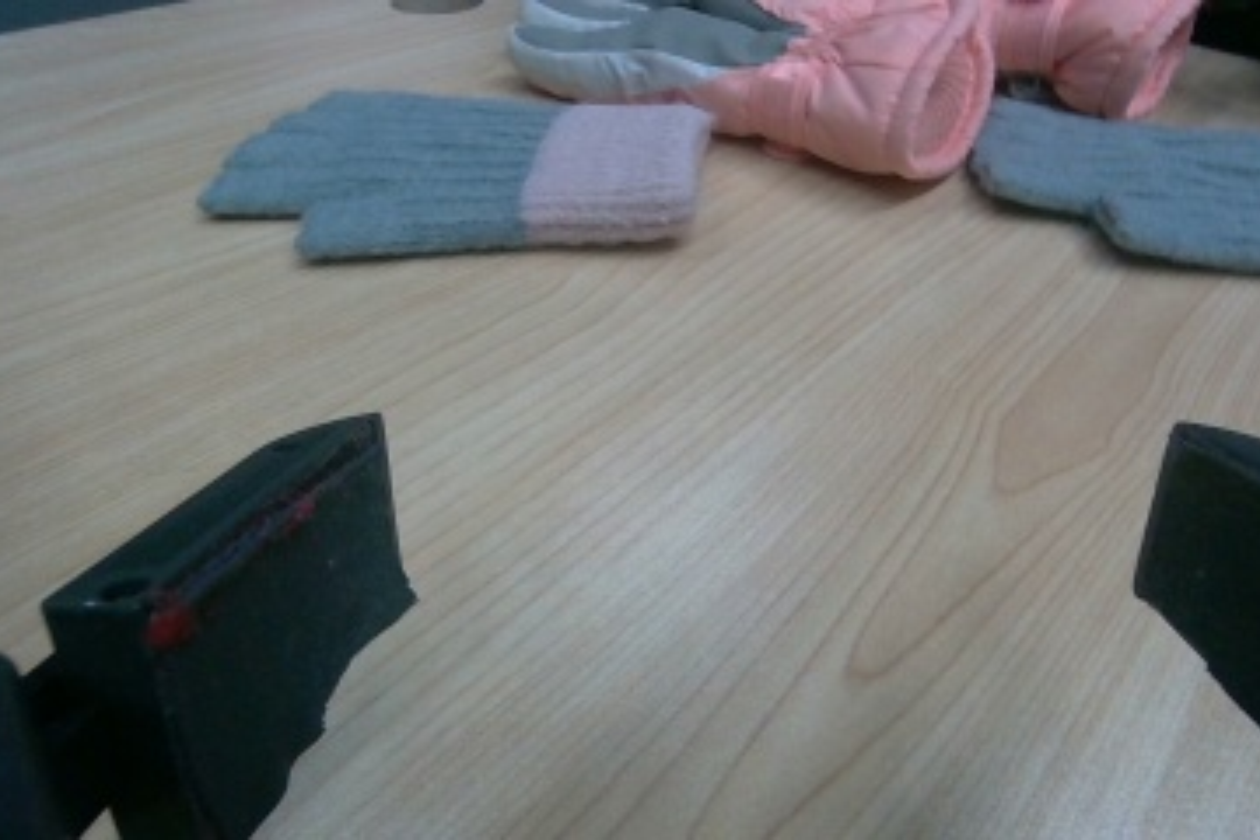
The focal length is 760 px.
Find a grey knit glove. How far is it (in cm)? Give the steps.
Position in the image: (411, 173)
Endpoints: (218, 175), (698, 175)
Span in pixels = 698 - 218 = 480 px
True span ≈ 15.5 cm
Depth = focal length × true span / span in pixels = 760 × 15.5 / 480 = 24.5 cm
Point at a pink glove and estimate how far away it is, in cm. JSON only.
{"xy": [1097, 43], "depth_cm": 28.4}
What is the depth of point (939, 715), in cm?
12.9
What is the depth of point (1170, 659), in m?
0.14
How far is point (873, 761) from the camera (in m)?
0.12
